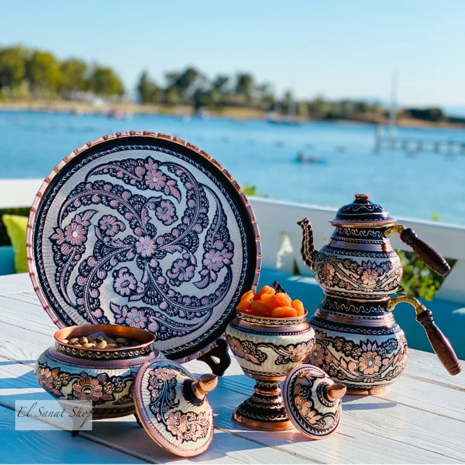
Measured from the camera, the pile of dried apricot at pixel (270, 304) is 119.0 centimeters away.
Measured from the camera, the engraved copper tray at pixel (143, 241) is 137.0 centimeters away.
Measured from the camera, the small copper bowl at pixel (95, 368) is 113.4 centimeters away.
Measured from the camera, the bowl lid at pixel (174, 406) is 111.1 centimeters away.
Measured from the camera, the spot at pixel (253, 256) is 136.8 centimeters away.
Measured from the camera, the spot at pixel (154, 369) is 112.6 centimeters away.
